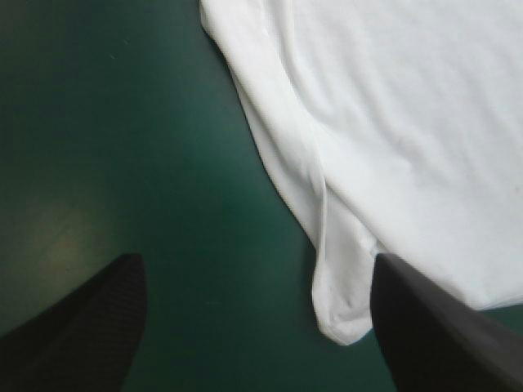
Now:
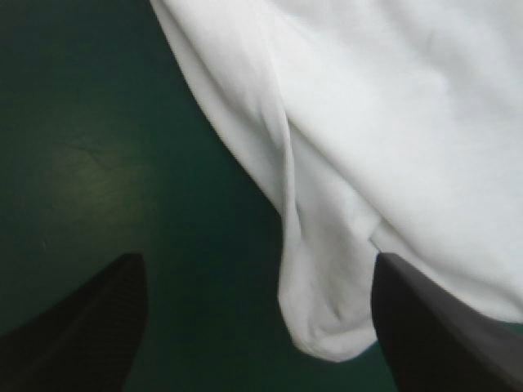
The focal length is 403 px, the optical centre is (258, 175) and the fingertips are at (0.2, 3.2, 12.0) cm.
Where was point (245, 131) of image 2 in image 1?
[295, 187]
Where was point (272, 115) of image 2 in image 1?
[316, 177]
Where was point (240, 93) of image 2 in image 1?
[297, 164]
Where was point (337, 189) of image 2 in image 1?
[351, 221]
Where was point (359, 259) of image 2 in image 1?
[364, 264]
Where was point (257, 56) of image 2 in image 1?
[308, 144]
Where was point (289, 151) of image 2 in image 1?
[324, 198]
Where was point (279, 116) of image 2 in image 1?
[321, 177]
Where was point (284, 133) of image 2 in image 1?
[323, 187]
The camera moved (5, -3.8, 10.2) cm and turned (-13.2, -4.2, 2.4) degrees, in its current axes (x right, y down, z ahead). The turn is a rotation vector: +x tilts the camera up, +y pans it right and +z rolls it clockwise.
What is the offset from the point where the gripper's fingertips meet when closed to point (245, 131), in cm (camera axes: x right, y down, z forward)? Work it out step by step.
In image 1: (295, 187)
Lens distortion: small
Without the rotation = (295, 187) rotated by (13.2, 4.2, -2.4) degrees = (325, 90)
Shift in x = 325 - 245 = 80 px
Pixels from centre = 325 - 258 = 67 px
Depth = (focal length × move right - pixels from centre × move ahead) / shift = (403 × 5 - 67 × 10.2) / 80 = (2015 - 683.4) / 80 = 1331.6 / 80 = 16.6 cm
Right of the camera = (x - centre x) × depth / focal length = (245 - 258) × 16.6 / 403 = -0.5 cm
Down from the camera = (y - centre y) × depth / focal length = (131 - 175) × 16.6 / 403 = -1.8 cm
From the fingertips = (right, down, depth) - fingertips = (-0.5, -1.8, 16.6) - (0.2, 3.2, 12.0) = (-0.7, -5.0, 4.6) cm
Between the fingers? no
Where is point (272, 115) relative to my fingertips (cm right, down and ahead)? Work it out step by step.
In image 1: (316, 177)
Lens distortion: small
Without the rotation = (316, 177) rotated by (13.2, 4.2, -2.4) degrees = (347, 79)
Shift in x = 347 - 272 = 75 px
Pixels from centre = 347 - 258 = 89 px
Depth = (focal length × move right - pixels from centre × move ahead) / shift = (403 × 5 - 89 × 10.2) / 75 = (2015 - 907.8) / 75 = 1107.2 / 75 = 14.8 cm
Right of the camera = (x - centre x) × depth / focal length = (272 - 258) × 14.8 / 403 = 0.5 cm
Down from the camera = (y - centre y) × depth / focal length = (115 - 175) × 14.8 / 403 = -2.2 cm
From the fingertips = (right, down, depth) - fingertips = (0.5, -2.2, 14.8) - (0.2, 3.2, 12.0) = (0.3, -5.4, 2.8) cm
Between the fingers? no
